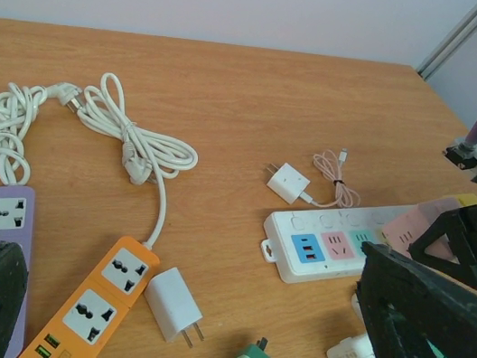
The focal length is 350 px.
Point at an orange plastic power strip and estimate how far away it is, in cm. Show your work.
Position in the image: (88, 317)
Edge pixels: (73, 294), (115, 330)
Span in the image = √((115 - 73)² + (330 - 294)²) = 55 px
True span ≈ 4.8 cm
Distance = focal length × true span / span in the image = 350 × 4.8 / 55 = 30.5 cm
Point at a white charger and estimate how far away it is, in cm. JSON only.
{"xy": [175, 310], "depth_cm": 30.6}
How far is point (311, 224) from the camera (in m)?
0.43
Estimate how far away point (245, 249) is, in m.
0.42
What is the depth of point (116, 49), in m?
0.60
